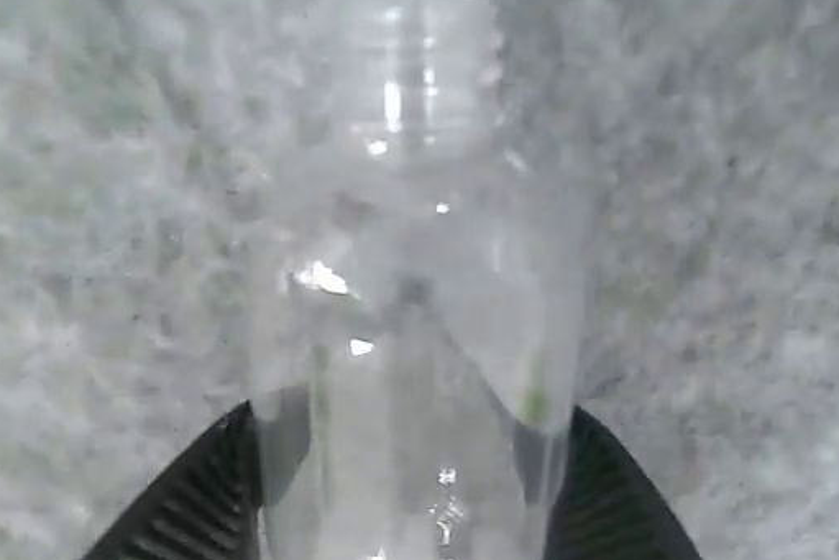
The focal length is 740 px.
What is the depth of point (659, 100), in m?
0.103
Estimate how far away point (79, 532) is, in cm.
14.0
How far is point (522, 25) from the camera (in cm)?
10.0
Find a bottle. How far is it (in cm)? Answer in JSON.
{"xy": [419, 273], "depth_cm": 10.5}
